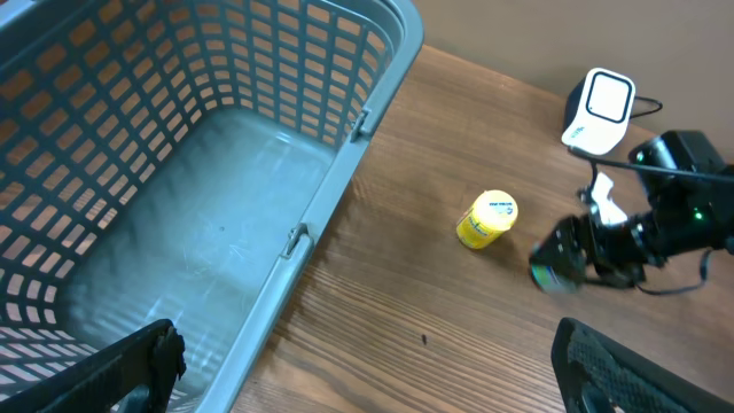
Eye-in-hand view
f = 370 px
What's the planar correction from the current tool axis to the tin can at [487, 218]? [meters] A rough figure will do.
You'd move 0.16m to the right and 0.15m down.

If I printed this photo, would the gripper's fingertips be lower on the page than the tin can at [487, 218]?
Yes.

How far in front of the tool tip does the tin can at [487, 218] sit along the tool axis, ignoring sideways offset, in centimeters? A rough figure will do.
36cm.

